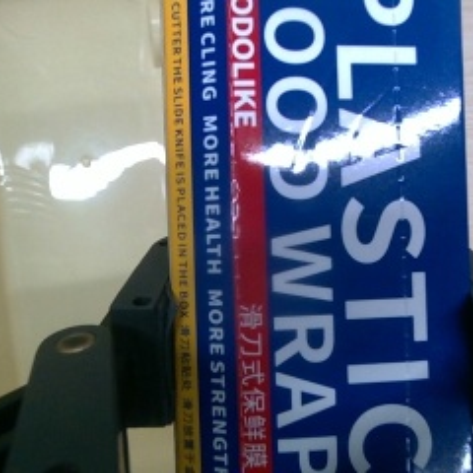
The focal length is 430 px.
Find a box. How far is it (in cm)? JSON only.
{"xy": [316, 135], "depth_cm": 7.8}
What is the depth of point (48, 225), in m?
0.33
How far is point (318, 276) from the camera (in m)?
0.08
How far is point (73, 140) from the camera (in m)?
0.33
